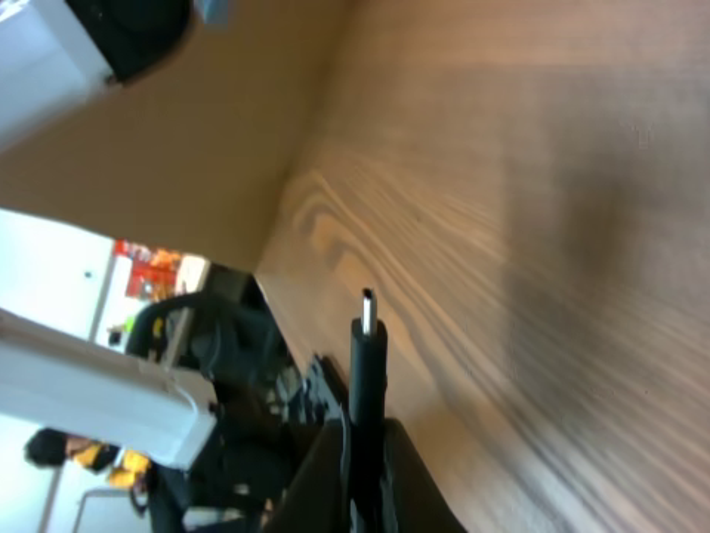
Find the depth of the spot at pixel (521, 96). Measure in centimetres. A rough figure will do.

about 38 cm

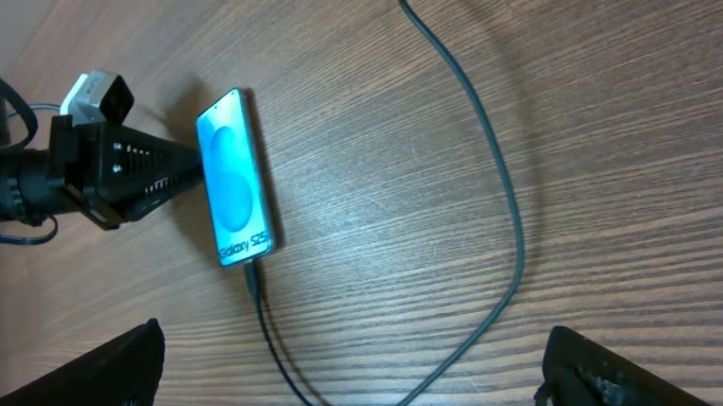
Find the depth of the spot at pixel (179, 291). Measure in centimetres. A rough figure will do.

about 39 cm

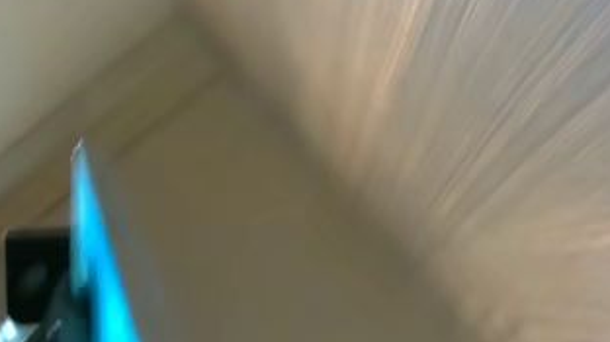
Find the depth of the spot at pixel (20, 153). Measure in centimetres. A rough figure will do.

about 88 cm

